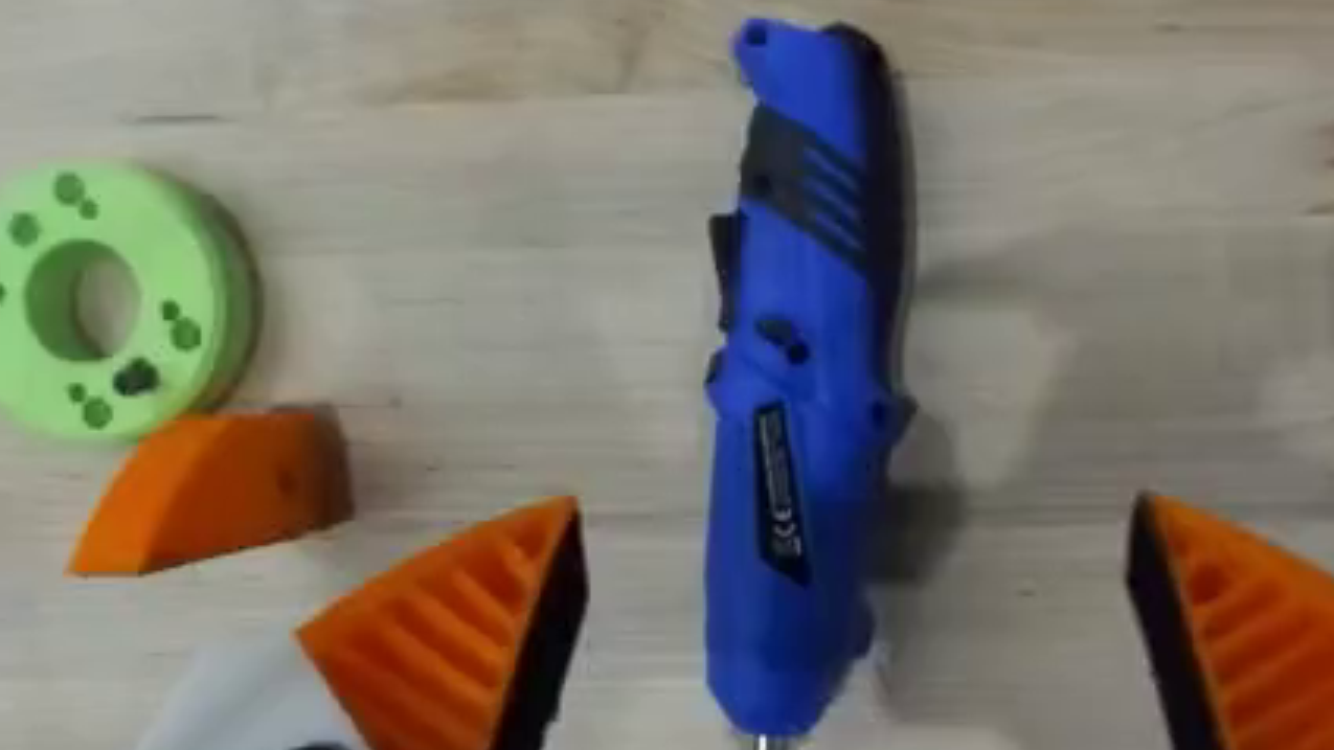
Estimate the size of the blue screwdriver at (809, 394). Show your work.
Physical size: about 19.6 cm
Edge pixels: (809, 29), (809, 729)
Size in the image = 729 - 29 = 700 px
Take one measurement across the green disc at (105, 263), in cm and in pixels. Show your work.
Physical size: about 8.4 cm
Edge pixels: (105, 164), (105, 437)
Size in the image = 437 - 164 = 273 px
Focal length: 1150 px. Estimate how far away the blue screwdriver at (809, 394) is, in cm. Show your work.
Distance = focal length * physical size / size in the image = 1150 * 19.6 / 700 = 32.2 cm
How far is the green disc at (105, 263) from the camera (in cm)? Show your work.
Distance = focal length * physical size / size in the image = 1150 * 8.4 / 273 = 35.4 cm
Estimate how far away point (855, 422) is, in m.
0.32
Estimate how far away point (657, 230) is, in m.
0.36
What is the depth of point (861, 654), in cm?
33.3
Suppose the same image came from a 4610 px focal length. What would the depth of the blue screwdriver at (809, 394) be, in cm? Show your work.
Distance = focal length * physical size / size in the image = 4610 * 19.6 / 700 = 129.1 cm
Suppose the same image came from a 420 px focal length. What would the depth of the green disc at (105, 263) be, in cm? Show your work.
Distance = focal length * physical size / size in the image = 420 * 8.4 / 273 = 12.9 cm
